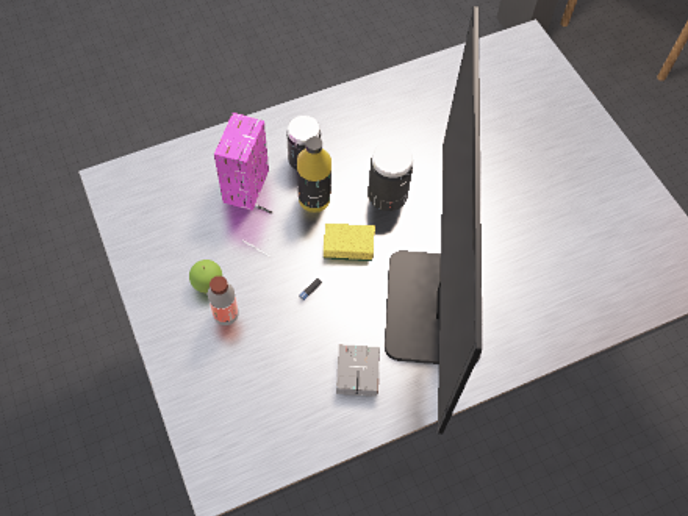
The distance from the camera to the bottle at <315, 175> is 1.4 m.
The distance from the camera to the box at <358, 369> is 1.4 m.
The distance from the camera to the jar at <390, 175> is 1.4 m.
The distance from the camera to the monitor at <458, 257> is 1.1 m.
The distance from the camera to the surface at <361, 250> is 1.5 m.
The distance from the camera to the surface at <330, 407> is 1.4 m.
From where the picture was taken, the surface at <249, 182> is about 1.5 m away.
